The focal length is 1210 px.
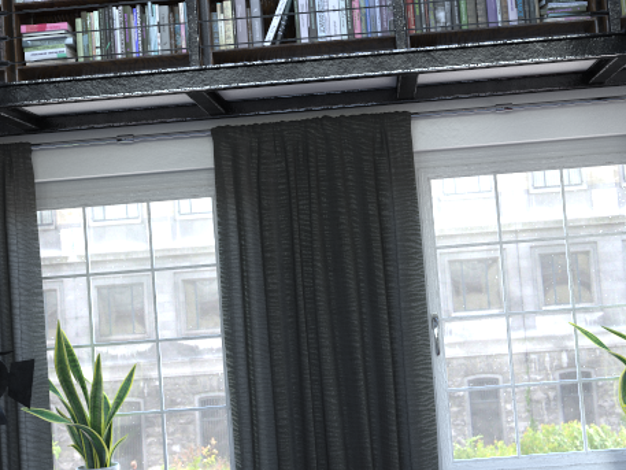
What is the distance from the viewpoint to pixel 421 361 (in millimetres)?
5612

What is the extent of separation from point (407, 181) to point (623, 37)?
1.29 meters

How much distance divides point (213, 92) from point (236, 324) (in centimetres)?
109

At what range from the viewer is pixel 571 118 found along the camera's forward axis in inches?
224

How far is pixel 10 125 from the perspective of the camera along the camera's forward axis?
218 inches

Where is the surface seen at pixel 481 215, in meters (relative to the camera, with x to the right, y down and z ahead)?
(0.81, -0.09, 5.85)

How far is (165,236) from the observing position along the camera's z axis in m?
5.94

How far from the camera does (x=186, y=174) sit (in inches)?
233

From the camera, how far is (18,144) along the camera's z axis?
5.74 meters

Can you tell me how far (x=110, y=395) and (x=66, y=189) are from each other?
1022mm

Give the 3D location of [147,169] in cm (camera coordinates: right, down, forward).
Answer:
(-79, -32, 580)

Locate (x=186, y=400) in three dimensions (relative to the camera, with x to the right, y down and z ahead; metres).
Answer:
(-0.61, 0.80, 5.91)

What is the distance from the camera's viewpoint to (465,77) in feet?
18.2

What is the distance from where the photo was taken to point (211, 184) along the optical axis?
592cm

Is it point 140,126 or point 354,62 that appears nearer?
point 354,62

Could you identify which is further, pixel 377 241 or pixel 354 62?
pixel 377 241

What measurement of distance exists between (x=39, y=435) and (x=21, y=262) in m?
0.81

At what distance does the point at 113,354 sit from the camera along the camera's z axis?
5941 millimetres

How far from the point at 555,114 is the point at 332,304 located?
138cm

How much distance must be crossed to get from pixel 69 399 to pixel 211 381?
2.24 ft
